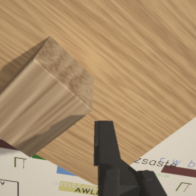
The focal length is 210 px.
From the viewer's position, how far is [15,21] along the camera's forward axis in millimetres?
156

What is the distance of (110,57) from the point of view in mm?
173

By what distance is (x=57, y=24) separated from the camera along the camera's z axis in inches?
6.23

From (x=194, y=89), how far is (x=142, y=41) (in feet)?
0.223

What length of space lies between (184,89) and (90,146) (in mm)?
113

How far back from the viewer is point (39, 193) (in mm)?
273

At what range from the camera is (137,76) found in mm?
182

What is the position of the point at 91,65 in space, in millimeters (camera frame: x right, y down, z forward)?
(-6, -27, 177)

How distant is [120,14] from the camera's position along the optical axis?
0.508 feet

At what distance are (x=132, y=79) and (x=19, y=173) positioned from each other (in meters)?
0.182

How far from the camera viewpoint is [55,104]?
0.136m

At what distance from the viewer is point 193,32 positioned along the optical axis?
0.162 m

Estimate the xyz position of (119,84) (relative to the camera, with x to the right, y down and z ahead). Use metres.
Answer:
(0.019, -0.012, 0.186)

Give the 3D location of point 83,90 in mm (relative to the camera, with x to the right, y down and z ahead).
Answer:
(-10, -5, 148)

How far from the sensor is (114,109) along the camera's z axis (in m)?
0.201

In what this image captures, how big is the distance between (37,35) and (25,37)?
1.0cm

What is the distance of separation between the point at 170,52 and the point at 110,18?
0.056 metres

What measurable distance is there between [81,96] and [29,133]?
4.9 centimetres
